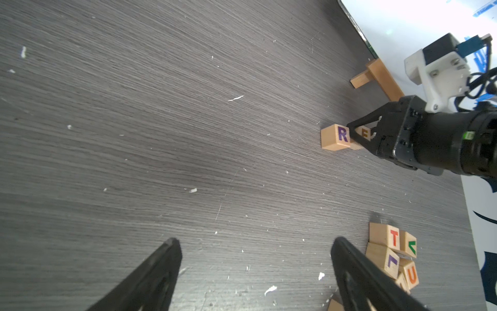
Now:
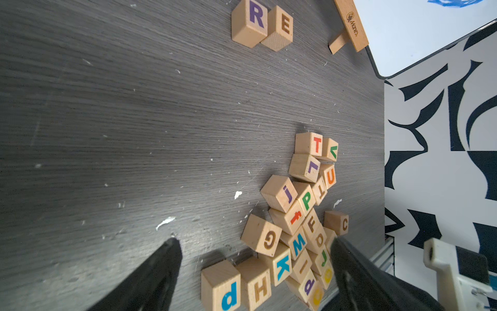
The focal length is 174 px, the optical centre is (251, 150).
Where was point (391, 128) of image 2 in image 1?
[480, 223]
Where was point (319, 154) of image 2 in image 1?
[397, 248]
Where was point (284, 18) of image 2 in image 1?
[363, 131]
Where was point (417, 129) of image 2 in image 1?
out of view
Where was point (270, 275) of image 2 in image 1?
out of view
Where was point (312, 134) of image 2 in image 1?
[388, 227]
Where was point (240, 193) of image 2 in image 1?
[323, 275]
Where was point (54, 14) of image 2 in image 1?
[235, 145]
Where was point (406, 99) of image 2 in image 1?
[494, 190]
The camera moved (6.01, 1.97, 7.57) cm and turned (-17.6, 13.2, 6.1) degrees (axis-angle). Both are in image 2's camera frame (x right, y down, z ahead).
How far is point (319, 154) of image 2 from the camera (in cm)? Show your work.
Match in image 1: (397, 248)
Lens distortion: small, but non-square pixels can throw off triangulation
Estimated depth ≈ 25.5 cm
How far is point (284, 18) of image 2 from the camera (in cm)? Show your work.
Match in image 1: (363, 131)
Lens distortion: small, but non-square pixels can throw off triangulation
Estimated depth ≈ 21.1 cm
